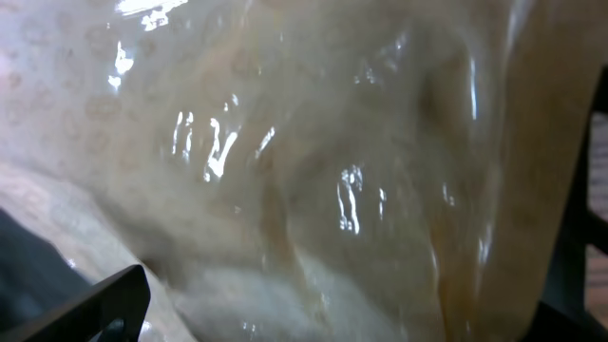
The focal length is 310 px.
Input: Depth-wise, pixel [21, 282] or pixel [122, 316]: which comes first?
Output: Pixel [122, 316].
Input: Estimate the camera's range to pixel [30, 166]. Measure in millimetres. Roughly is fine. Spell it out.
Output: One hundred fourteen millimetres.
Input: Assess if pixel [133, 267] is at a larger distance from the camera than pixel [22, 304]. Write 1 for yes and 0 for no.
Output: 0
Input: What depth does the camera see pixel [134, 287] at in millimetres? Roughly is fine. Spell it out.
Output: Eighty-seven millimetres.
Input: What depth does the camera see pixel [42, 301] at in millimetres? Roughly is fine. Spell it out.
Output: One hundred forty-one millimetres.
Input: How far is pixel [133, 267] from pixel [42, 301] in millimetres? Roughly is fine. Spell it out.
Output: Ninety-four millimetres.
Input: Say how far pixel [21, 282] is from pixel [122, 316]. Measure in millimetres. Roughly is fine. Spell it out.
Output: Ninety-six millimetres.
